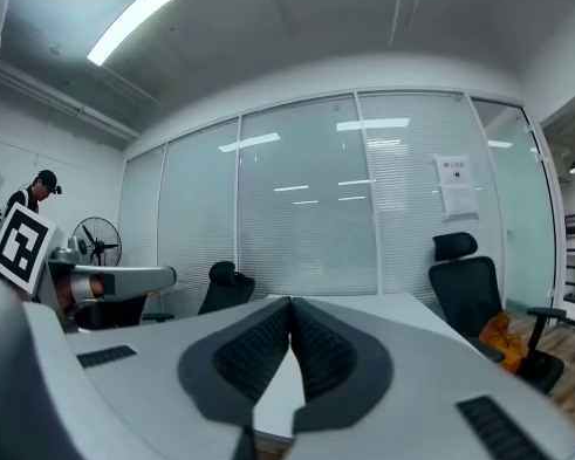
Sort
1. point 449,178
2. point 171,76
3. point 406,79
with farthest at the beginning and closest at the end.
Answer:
point 171,76 > point 406,79 > point 449,178

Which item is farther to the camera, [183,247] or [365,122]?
[183,247]

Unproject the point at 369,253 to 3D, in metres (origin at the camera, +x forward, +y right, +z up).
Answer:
(1.157, 0.565, -0.171)

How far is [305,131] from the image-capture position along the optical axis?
4.333 feet

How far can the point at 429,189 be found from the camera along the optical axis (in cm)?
104.8

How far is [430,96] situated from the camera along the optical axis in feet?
3.367

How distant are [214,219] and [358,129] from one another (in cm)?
143.9

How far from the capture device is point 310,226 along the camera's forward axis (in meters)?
1.277

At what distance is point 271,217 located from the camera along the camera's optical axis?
4.473 feet

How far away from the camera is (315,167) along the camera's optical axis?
1.284 meters

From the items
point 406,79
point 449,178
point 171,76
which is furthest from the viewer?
point 171,76

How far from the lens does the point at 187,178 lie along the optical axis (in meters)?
1.634

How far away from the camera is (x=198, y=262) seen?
154.0 centimetres

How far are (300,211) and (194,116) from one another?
1.720 meters

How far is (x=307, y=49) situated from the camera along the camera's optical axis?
136.1 cm

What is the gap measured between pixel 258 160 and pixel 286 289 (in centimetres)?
107.0

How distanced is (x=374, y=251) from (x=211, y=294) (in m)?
1.254

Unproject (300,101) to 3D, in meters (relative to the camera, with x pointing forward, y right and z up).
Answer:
(1.334, 0.111, 1.153)

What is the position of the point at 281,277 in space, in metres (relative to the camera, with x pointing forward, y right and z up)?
(1.319, -0.045, -0.363)

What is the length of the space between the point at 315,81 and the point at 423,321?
6.524 ft

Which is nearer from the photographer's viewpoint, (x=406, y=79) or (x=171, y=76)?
(x=406, y=79)

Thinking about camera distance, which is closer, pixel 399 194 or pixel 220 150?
pixel 399 194

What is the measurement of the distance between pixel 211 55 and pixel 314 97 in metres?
1.840
